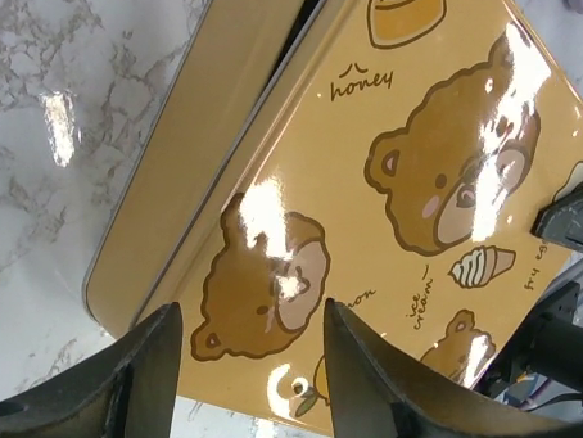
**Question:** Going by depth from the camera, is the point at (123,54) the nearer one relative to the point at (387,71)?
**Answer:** No

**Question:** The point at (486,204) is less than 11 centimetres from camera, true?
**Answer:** No

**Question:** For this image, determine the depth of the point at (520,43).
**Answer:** Around 19.1 centimetres

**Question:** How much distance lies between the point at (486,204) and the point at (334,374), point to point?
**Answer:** Around 12.1 centimetres

